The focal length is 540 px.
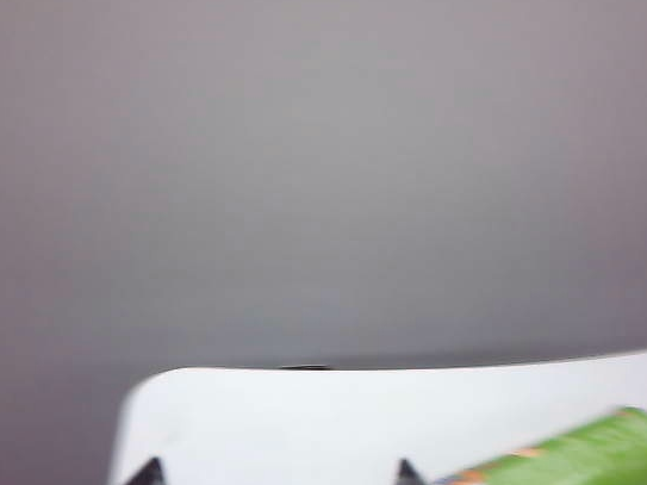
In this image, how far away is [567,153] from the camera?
781mm

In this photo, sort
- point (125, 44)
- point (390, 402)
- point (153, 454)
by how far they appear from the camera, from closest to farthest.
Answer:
point (153, 454) < point (390, 402) < point (125, 44)

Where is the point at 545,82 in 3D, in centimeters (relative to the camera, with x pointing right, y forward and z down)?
(29.4, 72.6, -21.2)

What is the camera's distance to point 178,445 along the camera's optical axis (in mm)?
423

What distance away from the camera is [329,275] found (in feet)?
2.732

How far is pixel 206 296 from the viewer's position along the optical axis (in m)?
0.823

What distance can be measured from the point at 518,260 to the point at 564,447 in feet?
1.771

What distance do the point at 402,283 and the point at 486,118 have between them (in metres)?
0.278

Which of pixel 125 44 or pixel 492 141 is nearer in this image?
pixel 125 44

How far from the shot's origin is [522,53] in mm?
702

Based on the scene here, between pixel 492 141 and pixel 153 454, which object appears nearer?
pixel 153 454

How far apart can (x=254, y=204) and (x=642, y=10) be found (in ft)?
1.842

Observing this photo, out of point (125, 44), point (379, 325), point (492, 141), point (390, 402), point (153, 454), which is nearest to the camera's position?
point (153, 454)

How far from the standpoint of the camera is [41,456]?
0.942 meters

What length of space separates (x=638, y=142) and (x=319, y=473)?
0.678 metres

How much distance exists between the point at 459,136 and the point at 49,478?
3.002 ft

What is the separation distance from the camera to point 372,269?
32.97 inches

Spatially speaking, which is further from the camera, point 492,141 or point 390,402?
point 492,141

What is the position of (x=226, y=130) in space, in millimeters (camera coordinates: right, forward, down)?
(-124, 703, -144)

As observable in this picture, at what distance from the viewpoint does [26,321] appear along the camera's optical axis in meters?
0.805

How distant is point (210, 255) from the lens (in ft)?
2.588

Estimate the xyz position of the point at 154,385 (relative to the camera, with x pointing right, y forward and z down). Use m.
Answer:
(-0.150, 0.480, 0.127)

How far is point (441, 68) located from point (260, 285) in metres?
0.400
